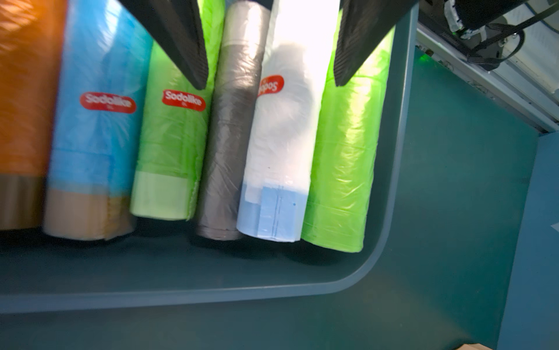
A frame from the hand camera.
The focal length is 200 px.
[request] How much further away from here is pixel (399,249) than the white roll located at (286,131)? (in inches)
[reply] 5.5 in
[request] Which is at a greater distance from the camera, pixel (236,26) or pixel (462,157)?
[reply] Pixel (462,157)
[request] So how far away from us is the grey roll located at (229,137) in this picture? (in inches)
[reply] 5.4 in
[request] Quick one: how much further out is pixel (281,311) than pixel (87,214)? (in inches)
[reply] 3.6 in
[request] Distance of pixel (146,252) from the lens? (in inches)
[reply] 5.5 in
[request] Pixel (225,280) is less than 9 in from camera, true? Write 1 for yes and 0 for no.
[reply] 1
